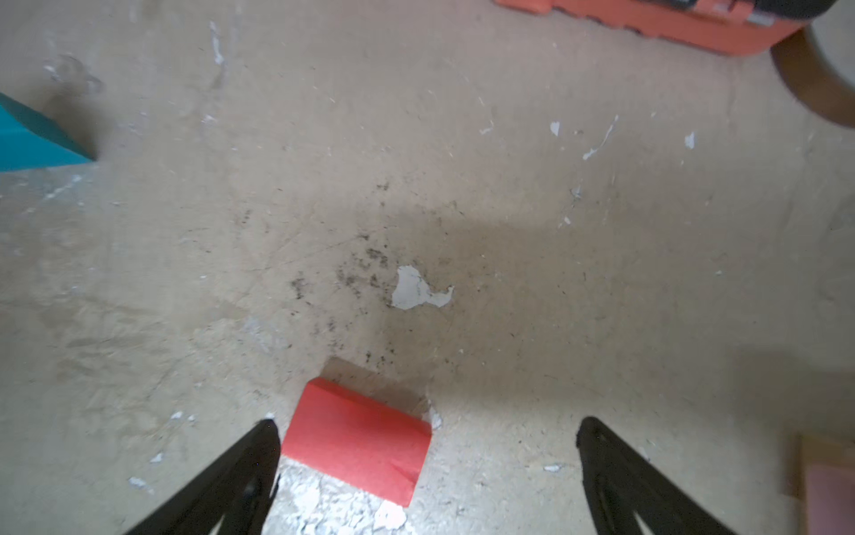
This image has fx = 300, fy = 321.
Q1. Estimate the left/right move needed to align the gripper with the red brick at column 356, row 440. Reply in plain English.
A1. Centering the tool tip on the red brick at column 356, row 440 calls for a sideways translation of 29mm left.

Q2. by how far is the red brick at column 356, row 440 above or below the gripper axis in the wrist cam image
Reply in plain English.
A2. The end-effector-frame vertical offset from the gripper line to the red brick at column 356, row 440 comes out to 34mm down.

